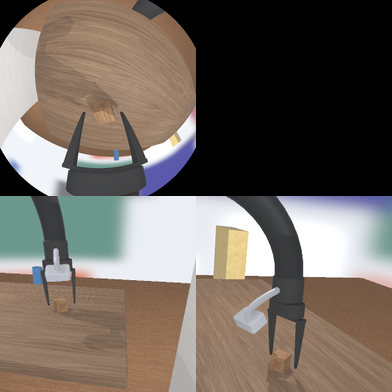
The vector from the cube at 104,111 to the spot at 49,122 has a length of 25 cm.
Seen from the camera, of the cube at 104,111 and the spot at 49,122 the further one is the spot at 49,122.
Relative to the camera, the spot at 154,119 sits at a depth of 18 cm.
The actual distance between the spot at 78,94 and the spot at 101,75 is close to 6 cm.
